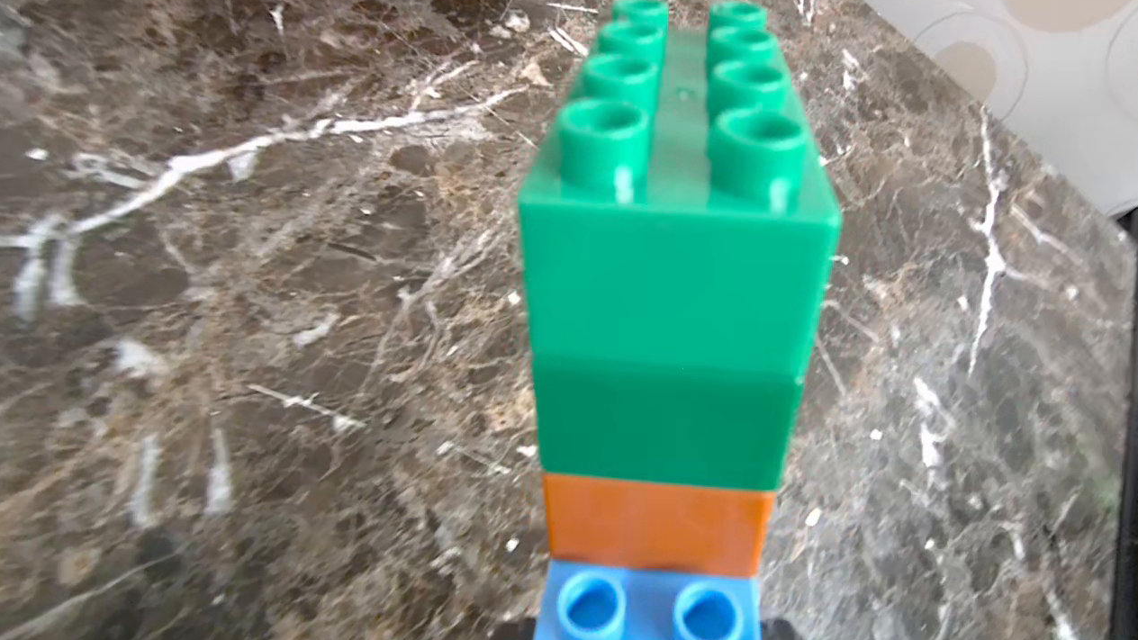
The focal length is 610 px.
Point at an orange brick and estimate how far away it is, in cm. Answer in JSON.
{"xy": [614, 522], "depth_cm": 8.4}
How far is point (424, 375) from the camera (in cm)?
20.8
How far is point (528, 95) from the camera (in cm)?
29.4
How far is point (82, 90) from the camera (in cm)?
21.0
